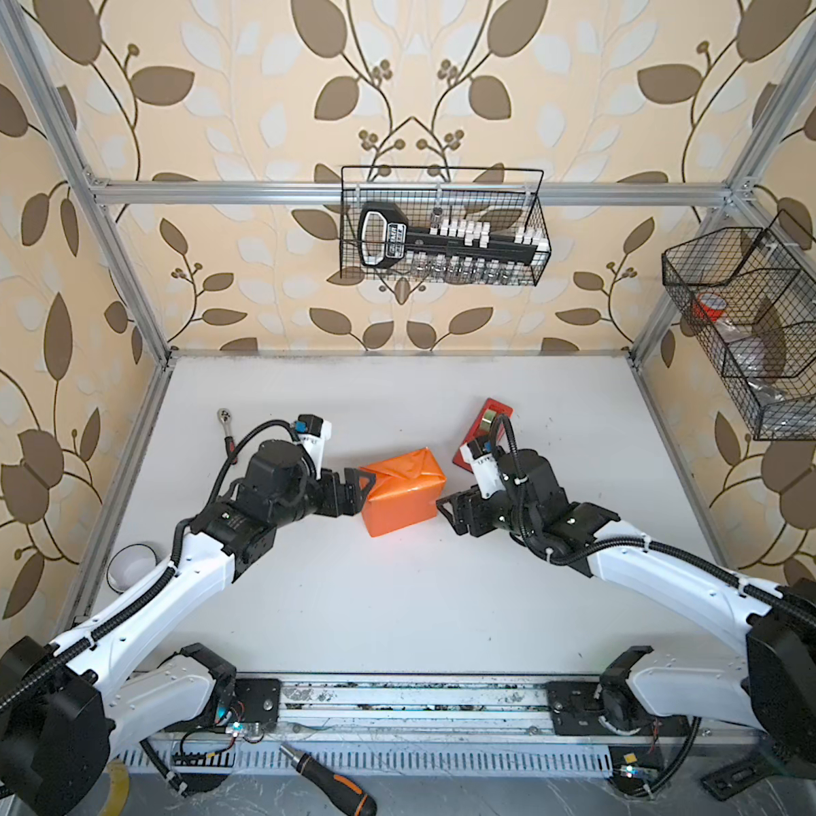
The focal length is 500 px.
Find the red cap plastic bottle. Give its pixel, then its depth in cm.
(751, 350), 80.3 cm
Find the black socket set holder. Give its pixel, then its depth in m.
(384, 235), 0.852 m
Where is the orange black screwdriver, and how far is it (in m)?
(339, 791), 0.672 m
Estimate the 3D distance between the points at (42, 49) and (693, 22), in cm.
99.1
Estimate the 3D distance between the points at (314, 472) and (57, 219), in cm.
66.6
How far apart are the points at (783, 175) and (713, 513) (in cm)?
63.4
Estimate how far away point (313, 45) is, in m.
0.772
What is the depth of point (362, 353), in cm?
126.5
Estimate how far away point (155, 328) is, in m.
1.203
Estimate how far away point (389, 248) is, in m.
0.875
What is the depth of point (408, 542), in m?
0.934
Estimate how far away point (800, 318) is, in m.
0.758
